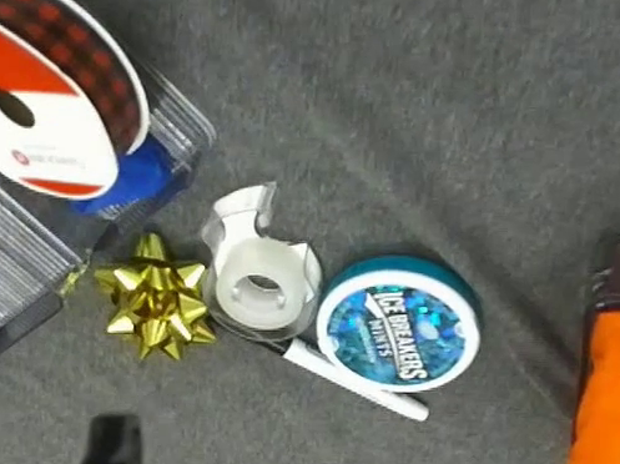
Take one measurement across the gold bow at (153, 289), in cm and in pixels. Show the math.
True size ≈ 6.9 cm
Endpoints: (141, 236), (171, 359)
Size in pixels = √((171 − 141)² + (359 − 236)²) = 127 px
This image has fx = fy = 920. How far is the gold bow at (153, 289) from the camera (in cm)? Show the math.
Depth = focal length × true size ÷ size in pixels = 920 × 6.9 ÷ 127 = 50.0 cm
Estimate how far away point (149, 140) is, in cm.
40.7
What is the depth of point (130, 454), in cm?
14.2
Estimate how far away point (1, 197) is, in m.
0.44
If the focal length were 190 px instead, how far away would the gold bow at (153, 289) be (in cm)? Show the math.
Depth = focal length × true size ÷ size in pixels = 190 × 6.9 ÷ 127 = 10.3 cm
